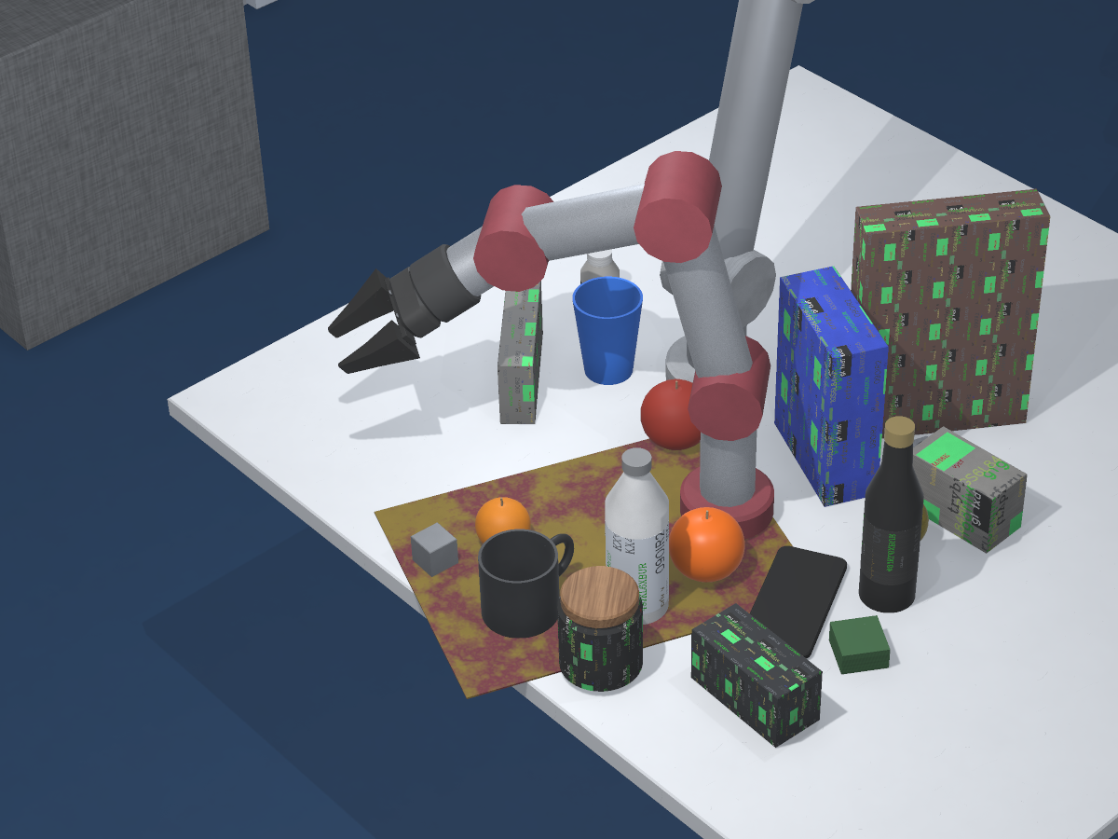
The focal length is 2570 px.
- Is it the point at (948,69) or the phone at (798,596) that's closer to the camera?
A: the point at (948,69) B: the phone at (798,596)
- B
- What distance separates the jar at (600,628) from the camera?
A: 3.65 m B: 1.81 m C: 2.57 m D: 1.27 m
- C
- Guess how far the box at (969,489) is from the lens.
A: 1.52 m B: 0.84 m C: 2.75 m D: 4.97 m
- C
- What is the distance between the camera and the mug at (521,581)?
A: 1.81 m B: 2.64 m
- B
